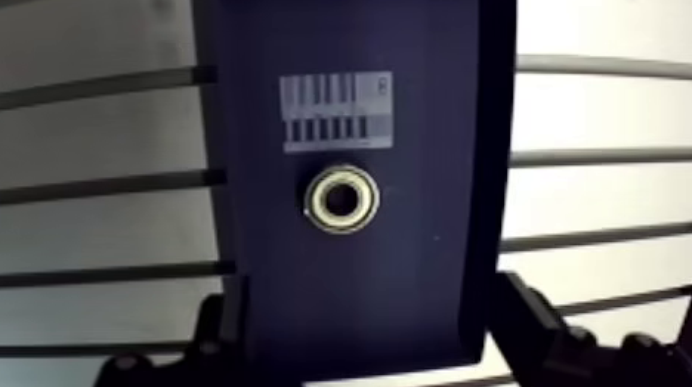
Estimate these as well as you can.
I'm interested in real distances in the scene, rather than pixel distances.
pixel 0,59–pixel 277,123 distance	0.136 meters
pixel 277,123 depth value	0.252 meters
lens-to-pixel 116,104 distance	0.244 meters
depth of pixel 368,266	0.289 meters
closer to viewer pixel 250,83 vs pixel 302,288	pixel 250,83
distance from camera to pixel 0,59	0.225 meters
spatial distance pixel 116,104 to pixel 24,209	0.076 meters
